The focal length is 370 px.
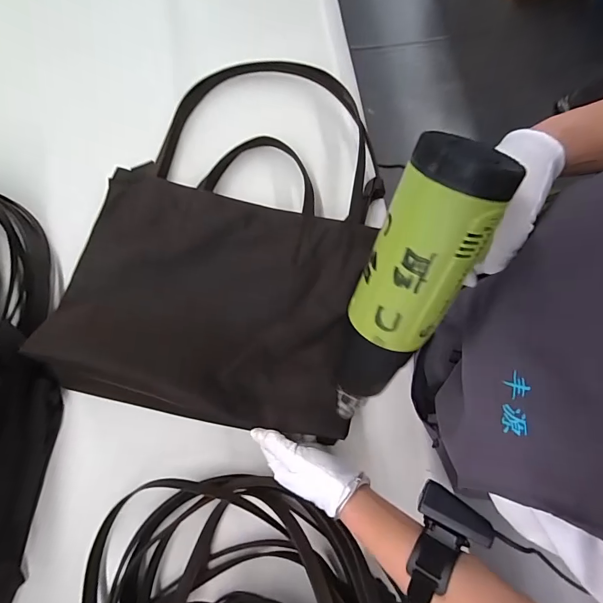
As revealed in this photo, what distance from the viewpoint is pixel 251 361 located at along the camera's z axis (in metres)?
0.455

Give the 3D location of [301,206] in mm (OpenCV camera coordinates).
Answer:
(1, -126, 507)

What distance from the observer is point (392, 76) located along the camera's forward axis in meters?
1.451

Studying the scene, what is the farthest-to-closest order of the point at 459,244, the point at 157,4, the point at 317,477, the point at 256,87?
1. the point at 157,4
2. the point at 256,87
3. the point at 317,477
4. the point at 459,244

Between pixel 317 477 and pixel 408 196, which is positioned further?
pixel 317 477

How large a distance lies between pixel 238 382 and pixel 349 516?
18.6cm

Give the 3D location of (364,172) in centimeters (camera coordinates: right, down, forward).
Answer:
(9.4, -18.9, 55.7)

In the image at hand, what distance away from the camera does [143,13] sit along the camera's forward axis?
653 mm

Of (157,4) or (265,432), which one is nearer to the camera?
(265,432)

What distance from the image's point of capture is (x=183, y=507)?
0.439 m

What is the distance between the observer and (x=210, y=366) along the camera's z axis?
44.5 centimetres

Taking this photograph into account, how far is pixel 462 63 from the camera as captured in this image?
151.0 cm

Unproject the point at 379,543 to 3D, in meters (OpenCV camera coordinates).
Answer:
(0.073, 0.228, 0.345)

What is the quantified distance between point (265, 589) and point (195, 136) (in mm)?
612

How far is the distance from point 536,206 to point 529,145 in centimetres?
5.0

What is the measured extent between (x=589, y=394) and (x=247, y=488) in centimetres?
35.7

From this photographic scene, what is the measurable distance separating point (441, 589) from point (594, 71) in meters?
1.593

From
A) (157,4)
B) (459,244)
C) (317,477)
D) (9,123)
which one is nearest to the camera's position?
(459,244)

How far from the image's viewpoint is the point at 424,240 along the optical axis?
0.244 metres

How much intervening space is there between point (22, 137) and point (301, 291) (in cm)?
79.1

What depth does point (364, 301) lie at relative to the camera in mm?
293

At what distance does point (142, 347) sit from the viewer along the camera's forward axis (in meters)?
0.441

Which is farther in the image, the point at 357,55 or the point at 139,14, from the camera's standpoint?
the point at 357,55
